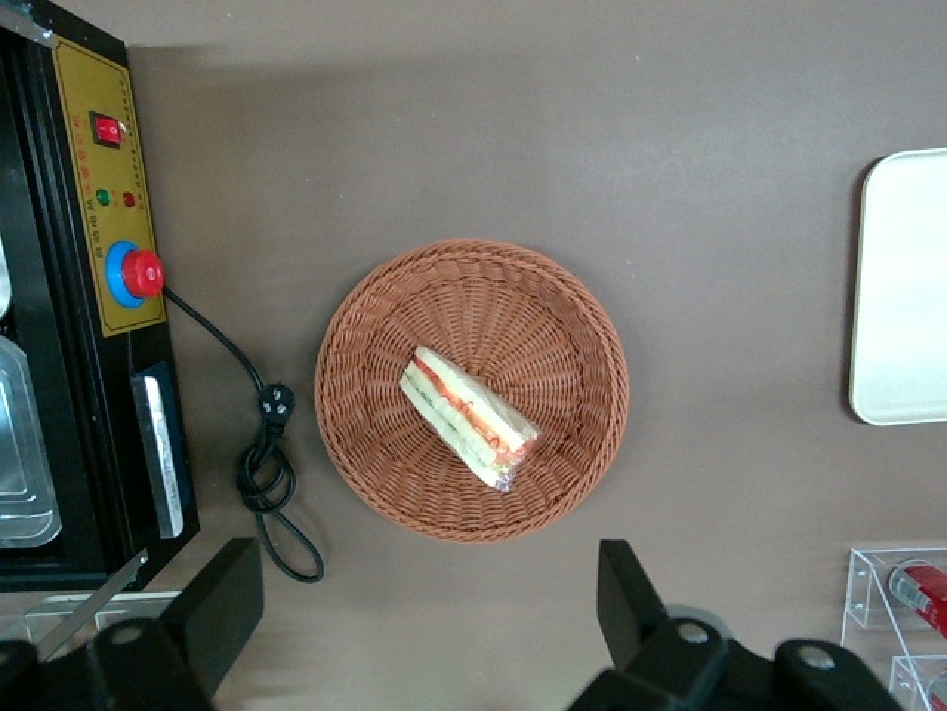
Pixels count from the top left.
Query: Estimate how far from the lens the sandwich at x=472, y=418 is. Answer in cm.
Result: 49.3 cm
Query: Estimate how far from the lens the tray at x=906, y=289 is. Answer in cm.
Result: 55.6 cm
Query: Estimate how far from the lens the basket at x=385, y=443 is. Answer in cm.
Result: 58.8 cm
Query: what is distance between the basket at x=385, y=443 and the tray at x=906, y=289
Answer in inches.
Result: 21.1 in
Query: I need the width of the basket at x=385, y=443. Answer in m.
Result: 0.291 m
